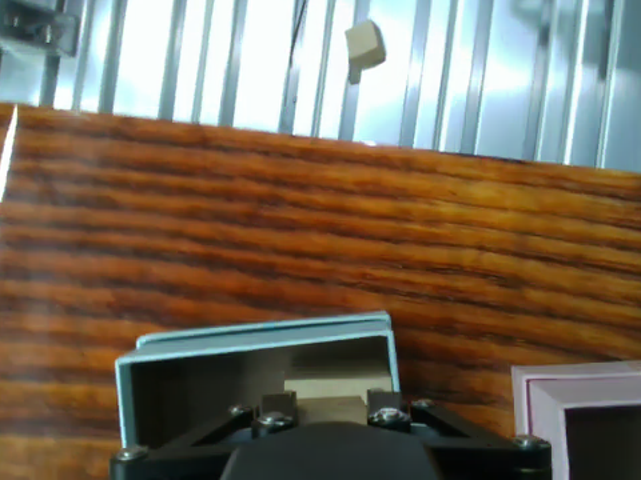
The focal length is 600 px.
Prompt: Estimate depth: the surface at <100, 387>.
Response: 399 millimetres

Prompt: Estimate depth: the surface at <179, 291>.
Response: 394 millimetres

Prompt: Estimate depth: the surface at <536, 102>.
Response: 379 millimetres

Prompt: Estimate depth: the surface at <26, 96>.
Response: 393 millimetres

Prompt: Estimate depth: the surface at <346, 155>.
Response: 385 millimetres

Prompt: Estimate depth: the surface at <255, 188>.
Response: 388 millimetres

